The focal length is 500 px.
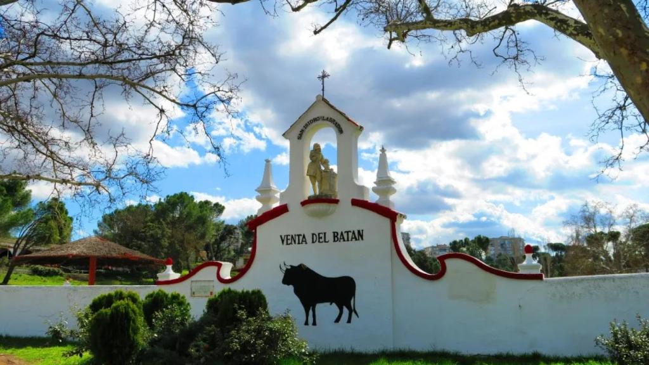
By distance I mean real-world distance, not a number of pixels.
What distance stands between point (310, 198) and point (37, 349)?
725 centimetres

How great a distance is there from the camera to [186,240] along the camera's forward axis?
143 ft

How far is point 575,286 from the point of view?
8883mm

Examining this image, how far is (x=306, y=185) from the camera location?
11766 mm

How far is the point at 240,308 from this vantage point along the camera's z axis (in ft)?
26.5

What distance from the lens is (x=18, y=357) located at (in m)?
10.5

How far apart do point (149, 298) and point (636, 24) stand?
9.34m

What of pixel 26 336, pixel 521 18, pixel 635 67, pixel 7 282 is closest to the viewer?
pixel 635 67

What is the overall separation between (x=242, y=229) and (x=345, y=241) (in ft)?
147

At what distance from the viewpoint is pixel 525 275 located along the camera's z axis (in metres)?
9.22

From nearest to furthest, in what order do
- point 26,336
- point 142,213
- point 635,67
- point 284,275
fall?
point 635,67
point 284,275
point 26,336
point 142,213

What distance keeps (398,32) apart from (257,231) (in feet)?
19.2

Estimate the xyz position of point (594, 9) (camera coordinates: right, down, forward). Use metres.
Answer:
(2.23, -1.43, 4.16)

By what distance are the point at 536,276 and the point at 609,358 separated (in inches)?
74.2

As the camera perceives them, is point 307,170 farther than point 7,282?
No

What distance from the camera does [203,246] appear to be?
153 feet

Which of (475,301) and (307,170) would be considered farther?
(307,170)

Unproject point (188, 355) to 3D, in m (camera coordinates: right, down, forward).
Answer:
(-2.03, 2.57, 7.50)

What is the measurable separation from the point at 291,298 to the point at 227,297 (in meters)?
3.07

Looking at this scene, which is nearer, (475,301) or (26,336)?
(475,301)

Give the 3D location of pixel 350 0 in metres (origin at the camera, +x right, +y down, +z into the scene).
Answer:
(0.43, -3.07, 8.48)

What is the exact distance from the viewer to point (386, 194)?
35.5ft

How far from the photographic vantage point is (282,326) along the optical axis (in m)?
7.70
